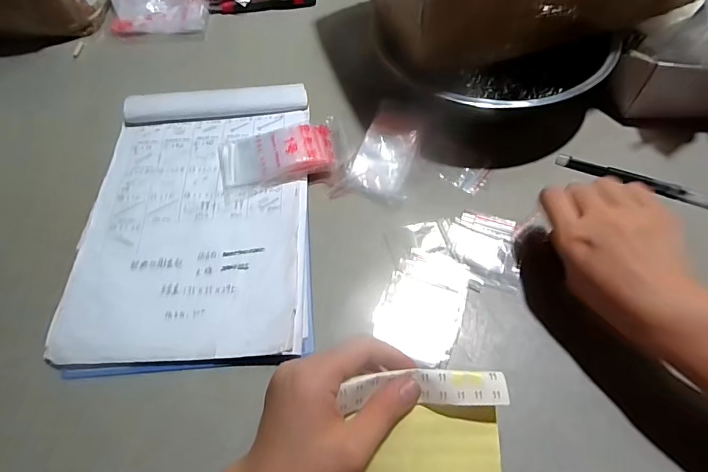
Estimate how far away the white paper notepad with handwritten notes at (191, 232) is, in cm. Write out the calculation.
Edges: (177, 93), (177, 362)
Physical size ≈ 26.8 cm
Size in pixels = 362 - 93 = 269 px
Focal length ≈ 430 px
Depth = focal length * physical size / size in pixels = 430 * 26.8 / 269 = 42.8 cm
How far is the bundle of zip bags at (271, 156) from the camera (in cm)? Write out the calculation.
Edges: (221, 167), (334, 146)
Physical size ≈ 12.1 cm
Size in pixels = sqrt((334 - 221)^2 + (167 - 146)^2) = 115 px
Depth = focal length * physical size / size in pixels = 430 * 12.1 / 115 = 45.2 cm
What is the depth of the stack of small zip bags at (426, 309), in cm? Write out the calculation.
Edges: (445, 255), (403, 353)
Physical size ≈ 9.2 cm
Size in pixels = sqrt((445 - 403)^2 + (353 - 255)^2) = 107 px
Depth = focal length * physical size / size in pixels = 430 * 9.2 / 107 = 37.0 cm
